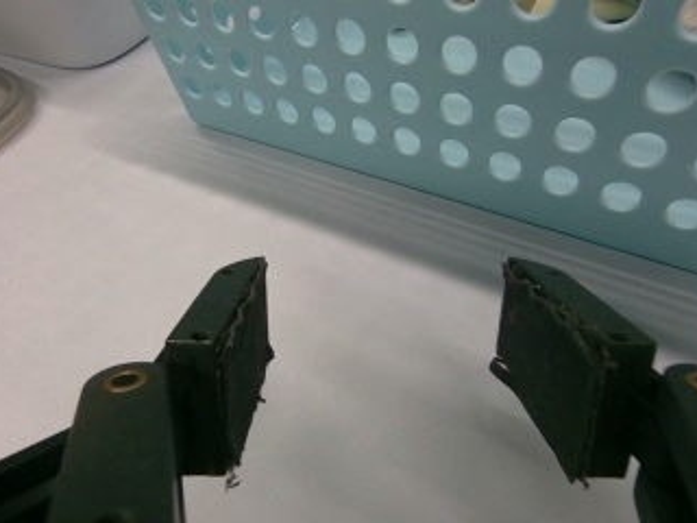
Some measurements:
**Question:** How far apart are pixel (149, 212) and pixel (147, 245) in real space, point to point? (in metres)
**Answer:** 0.016

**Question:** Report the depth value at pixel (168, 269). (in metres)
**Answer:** 0.154

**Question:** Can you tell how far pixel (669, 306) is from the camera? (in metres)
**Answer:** 0.125

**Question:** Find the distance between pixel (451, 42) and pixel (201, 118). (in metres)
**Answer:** 0.118

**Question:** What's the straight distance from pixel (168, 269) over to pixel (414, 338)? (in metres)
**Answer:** 0.083

